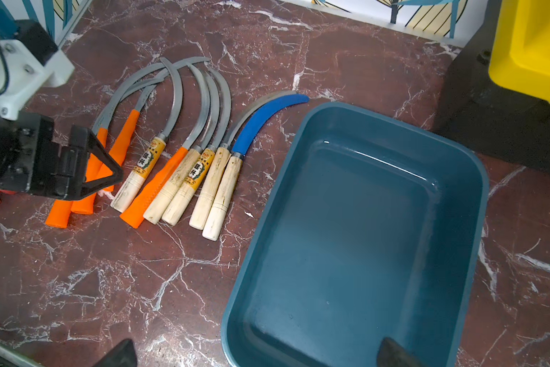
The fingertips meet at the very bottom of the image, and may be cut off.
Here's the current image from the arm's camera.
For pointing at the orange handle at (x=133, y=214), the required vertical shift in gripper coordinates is down.
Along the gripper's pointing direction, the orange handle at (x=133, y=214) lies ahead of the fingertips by 26.7 centimeters.
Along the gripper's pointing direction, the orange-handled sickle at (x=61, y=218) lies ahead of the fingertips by 26.7 centimeters.
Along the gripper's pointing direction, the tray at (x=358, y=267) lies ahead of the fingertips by 22.2 centimeters.
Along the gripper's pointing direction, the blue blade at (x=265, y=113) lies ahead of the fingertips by 38.3 centimeters.
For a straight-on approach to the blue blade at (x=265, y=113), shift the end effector 1.4 centimeters to the right and 4.4 centimeters up.
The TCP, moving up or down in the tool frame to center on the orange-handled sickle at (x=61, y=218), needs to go 8.7 centimeters down.
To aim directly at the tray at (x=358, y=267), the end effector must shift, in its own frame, down.
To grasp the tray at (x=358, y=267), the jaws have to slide right.
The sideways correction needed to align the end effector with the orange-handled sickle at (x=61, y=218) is 30.3 centimeters to the left.
